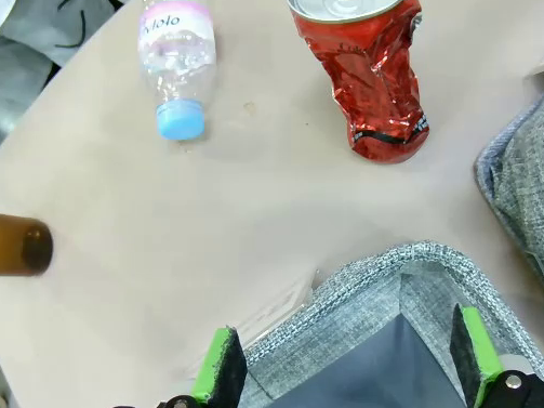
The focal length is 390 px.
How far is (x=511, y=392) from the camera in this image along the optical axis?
79mm

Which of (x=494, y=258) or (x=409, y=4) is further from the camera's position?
(x=494, y=258)

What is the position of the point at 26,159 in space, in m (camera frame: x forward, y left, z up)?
(0.346, 0.251, 0.048)

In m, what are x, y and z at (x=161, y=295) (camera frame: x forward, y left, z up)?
(0.276, 0.082, -0.067)

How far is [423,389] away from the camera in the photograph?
20.8 centimetres

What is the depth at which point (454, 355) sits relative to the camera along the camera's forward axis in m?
0.124

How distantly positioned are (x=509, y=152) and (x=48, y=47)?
0.893 metres

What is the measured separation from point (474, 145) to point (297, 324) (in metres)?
0.163

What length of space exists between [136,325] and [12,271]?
0.126 m

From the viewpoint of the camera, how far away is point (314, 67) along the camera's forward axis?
267mm

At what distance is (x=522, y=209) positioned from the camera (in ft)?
0.545

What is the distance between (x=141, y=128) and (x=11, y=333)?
25.2 centimetres

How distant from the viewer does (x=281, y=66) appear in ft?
0.901

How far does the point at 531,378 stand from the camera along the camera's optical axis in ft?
0.279

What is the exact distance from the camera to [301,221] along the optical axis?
0.833 feet

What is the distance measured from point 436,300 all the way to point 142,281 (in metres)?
0.208

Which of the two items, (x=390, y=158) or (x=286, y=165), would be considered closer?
(x=390, y=158)

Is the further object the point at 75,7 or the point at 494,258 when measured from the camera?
the point at 75,7

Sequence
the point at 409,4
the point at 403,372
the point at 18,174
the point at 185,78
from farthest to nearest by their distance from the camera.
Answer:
1. the point at 18,174
2. the point at 185,78
3. the point at 403,372
4. the point at 409,4

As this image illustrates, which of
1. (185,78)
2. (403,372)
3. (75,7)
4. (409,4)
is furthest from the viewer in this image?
(75,7)

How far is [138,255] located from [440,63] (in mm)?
261

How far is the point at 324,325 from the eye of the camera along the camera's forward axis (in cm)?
22.4

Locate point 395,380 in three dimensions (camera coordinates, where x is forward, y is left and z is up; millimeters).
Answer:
(214, -75, -107)
